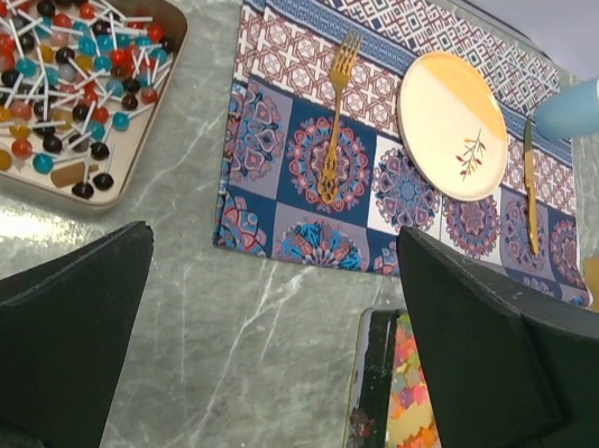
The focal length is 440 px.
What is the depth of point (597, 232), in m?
0.742
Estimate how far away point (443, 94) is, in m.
0.595
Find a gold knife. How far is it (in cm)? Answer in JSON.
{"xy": [528, 128], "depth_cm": 69.0}
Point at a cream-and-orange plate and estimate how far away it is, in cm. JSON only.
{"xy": [453, 133], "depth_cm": 58.9}
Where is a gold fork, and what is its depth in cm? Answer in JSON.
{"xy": [341, 70], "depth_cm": 51.7}
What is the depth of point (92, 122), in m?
0.360
